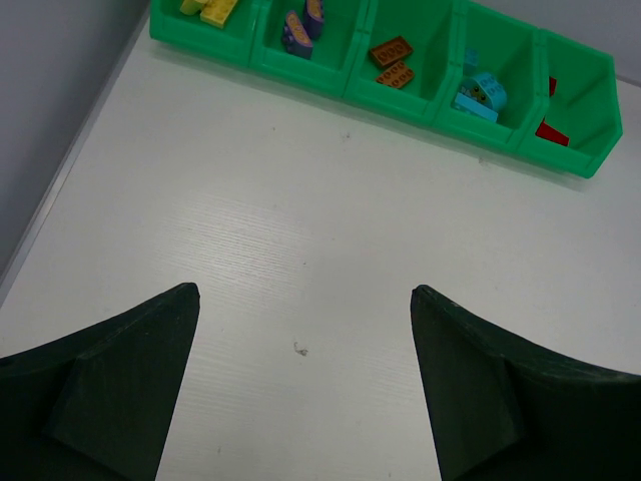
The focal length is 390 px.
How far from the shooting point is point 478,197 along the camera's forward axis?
509 millimetres

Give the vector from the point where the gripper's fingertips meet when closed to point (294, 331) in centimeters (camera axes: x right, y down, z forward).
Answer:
(-1.6, 7.0, 25.5)

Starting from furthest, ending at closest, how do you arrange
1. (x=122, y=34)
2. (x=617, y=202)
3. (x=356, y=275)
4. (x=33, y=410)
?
(x=617, y=202) → (x=122, y=34) → (x=356, y=275) → (x=33, y=410)

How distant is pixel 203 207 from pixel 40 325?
189 mm

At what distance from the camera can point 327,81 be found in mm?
477

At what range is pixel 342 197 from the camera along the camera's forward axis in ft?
1.534

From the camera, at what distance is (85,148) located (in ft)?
1.392

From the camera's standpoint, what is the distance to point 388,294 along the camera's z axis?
438mm

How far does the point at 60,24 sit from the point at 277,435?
0.460 meters

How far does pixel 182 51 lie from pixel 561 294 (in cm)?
56.7

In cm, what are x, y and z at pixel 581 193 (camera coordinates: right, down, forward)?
(37.6, -7.5, 54.9)

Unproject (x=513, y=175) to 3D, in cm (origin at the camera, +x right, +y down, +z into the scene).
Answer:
(27.1, -9.7, 53.4)

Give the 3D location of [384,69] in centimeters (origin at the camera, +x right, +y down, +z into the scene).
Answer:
(9.5, -24.7, 54.4)

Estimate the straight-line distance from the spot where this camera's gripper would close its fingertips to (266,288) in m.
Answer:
0.269

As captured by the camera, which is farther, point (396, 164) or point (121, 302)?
point (396, 164)

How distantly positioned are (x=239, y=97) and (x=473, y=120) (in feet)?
0.969

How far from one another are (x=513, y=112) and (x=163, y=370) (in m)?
0.552

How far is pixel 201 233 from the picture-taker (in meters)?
0.418

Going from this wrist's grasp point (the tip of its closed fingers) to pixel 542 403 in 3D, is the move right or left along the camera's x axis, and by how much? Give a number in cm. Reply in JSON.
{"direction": "right", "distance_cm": 4.1}

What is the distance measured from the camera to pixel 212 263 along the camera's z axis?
1.347 ft

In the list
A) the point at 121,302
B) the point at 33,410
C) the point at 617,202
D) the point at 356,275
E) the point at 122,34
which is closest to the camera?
the point at 33,410

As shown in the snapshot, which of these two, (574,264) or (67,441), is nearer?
(67,441)

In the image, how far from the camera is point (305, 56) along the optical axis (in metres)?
0.507

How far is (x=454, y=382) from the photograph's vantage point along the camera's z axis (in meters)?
0.101

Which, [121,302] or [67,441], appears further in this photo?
[121,302]

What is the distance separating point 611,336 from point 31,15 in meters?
0.712

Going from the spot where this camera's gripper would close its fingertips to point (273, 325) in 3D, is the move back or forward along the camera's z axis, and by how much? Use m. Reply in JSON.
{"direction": "forward", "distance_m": 0.252}
